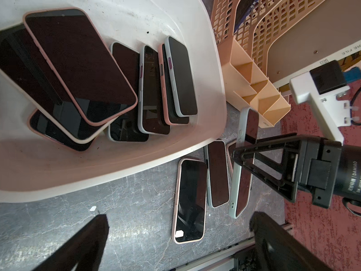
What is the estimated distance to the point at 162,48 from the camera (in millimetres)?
295

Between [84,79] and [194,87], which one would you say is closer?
[84,79]

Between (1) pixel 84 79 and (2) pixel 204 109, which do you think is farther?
(2) pixel 204 109

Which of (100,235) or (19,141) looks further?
(19,141)

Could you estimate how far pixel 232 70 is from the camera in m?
0.33

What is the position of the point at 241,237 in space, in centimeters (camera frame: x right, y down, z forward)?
(17.3, 26.6, 42.8)

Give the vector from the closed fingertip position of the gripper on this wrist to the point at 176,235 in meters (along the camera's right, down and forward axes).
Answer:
(-0.009, 0.126, 0.192)

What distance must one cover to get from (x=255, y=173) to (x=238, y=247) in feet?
1.08

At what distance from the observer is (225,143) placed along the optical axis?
418mm

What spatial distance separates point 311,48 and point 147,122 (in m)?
0.42

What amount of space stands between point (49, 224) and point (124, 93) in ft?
0.60

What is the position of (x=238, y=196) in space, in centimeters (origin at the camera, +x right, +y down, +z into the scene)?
(8.5, 8.3, 22.3)

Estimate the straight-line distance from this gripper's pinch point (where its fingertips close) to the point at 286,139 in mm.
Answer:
146

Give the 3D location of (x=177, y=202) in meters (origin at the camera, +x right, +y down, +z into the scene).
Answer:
(-0.007, 0.122, 0.296)

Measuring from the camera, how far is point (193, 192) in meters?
0.32

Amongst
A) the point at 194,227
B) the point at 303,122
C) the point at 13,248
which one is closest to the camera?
the point at 13,248

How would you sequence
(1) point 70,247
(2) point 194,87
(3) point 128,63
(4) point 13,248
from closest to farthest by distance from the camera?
(1) point 70,247 → (4) point 13,248 → (3) point 128,63 → (2) point 194,87

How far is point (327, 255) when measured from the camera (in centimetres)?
54.5

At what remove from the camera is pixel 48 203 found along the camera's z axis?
192mm

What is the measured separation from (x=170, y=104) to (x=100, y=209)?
0.20m

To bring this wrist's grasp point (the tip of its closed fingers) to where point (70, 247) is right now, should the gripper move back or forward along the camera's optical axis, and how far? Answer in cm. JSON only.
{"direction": "back", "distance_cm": 2.7}

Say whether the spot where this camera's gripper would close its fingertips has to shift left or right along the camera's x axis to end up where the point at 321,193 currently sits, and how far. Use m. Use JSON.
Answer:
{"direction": "right", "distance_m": 0.142}

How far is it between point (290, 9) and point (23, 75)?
605 millimetres

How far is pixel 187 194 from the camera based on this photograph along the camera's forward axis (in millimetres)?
311

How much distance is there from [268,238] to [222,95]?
0.28 metres

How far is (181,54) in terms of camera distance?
1.059ft

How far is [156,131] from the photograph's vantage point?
0.27 metres
